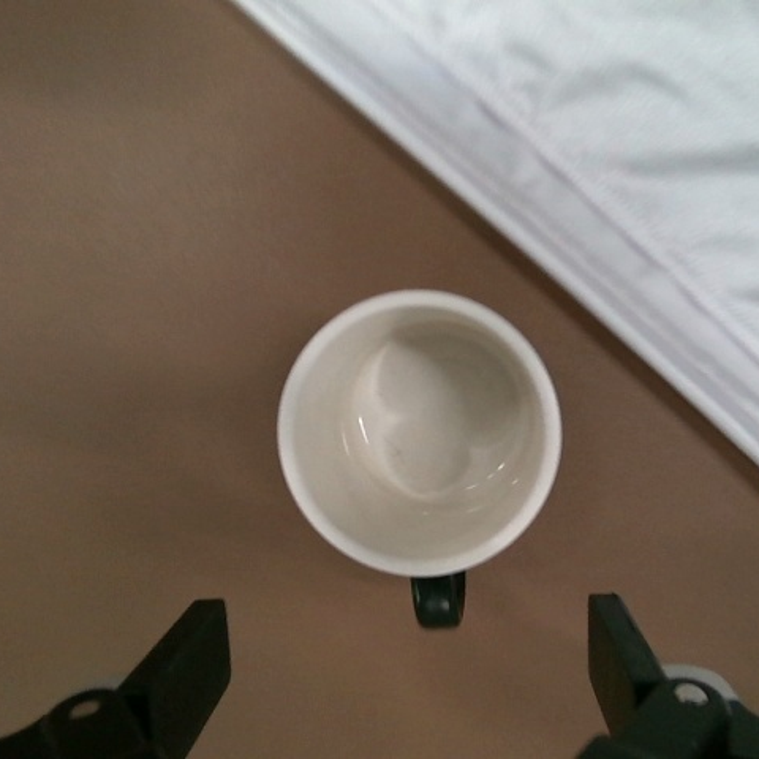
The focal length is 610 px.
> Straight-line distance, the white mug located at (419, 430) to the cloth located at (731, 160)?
184 millimeters.
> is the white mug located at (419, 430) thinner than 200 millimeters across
Yep.
